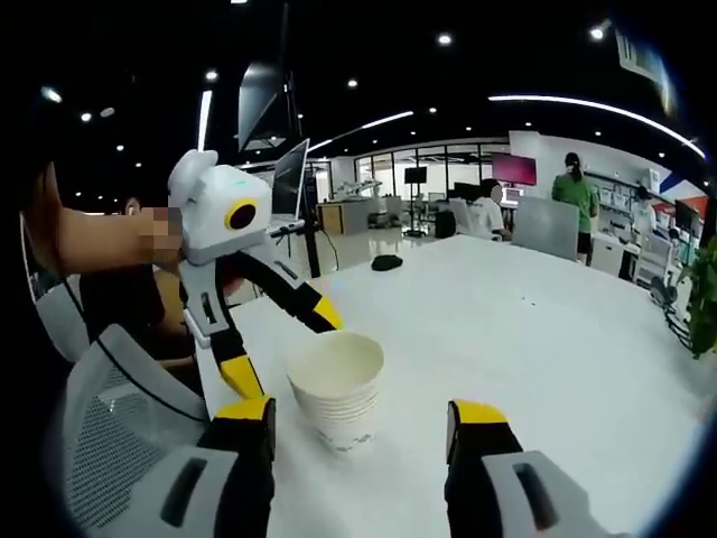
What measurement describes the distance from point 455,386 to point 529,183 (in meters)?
3.009

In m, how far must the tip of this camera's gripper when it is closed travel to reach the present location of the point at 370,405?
0.035

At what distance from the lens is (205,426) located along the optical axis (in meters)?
0.210

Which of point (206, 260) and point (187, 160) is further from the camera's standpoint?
point (206, 260)

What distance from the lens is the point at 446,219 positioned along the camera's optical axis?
379.7cm

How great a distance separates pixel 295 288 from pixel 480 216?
2.312 meters

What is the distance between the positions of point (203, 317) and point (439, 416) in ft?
0.827

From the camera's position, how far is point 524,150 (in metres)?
3.278

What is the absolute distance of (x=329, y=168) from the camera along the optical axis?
17.218 feet

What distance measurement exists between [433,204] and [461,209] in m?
2.734

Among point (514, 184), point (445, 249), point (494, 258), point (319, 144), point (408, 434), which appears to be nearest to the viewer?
point (408, 434)

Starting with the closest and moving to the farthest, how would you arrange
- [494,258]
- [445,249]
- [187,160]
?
[187,160]
[494,258]
[445,249]

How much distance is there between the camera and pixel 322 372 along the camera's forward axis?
0.154 m

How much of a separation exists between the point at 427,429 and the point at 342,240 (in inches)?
177.96

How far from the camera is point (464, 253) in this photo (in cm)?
81.9

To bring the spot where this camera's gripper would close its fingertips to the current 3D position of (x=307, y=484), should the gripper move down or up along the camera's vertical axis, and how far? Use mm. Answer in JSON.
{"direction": "down", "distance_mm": 129}

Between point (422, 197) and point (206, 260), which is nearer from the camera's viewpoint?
point (206, 260)

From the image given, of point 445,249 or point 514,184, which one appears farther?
point 514,184

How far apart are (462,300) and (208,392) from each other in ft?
1.646

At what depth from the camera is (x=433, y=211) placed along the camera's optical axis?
4.668 meters

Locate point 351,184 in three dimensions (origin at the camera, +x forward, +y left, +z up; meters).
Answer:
(5.099, 0.199, 2.384)

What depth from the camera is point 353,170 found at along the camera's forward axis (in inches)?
210.68

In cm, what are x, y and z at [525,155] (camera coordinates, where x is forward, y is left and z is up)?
(329.6, -332.7, 265.0)

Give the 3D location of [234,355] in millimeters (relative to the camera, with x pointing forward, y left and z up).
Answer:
(143, 87, -48)

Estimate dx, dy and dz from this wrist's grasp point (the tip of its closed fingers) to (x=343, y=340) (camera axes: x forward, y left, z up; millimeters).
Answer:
(53, 24, 14)

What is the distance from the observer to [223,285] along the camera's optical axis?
7.52 inches

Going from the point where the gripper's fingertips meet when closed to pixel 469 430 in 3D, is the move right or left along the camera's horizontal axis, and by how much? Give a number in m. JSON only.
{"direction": "right", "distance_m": 0.032}
